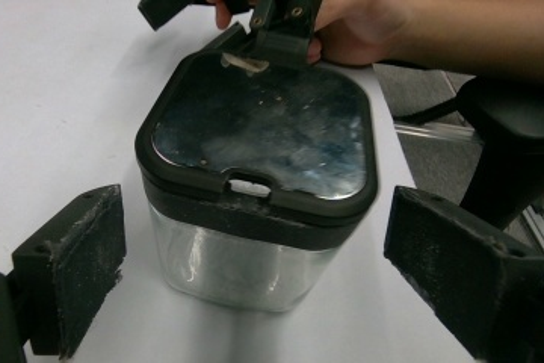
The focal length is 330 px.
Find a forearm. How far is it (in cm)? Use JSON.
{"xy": [476, 37], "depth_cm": 25.3}
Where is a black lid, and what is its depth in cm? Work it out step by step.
Pixel: (269, 127)
Opposite edges: (152, 108), (373, 158)
Size in pixels = √((373 - 152)² + (158 - 108)²) = 227 px
True size ≈ 7.3 cm
Distance = focal length × true size / size in pixels = 330 × 7.3 / 227 = 10.6 cm
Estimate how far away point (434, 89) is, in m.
1.49
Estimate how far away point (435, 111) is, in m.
1.23
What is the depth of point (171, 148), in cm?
9.8
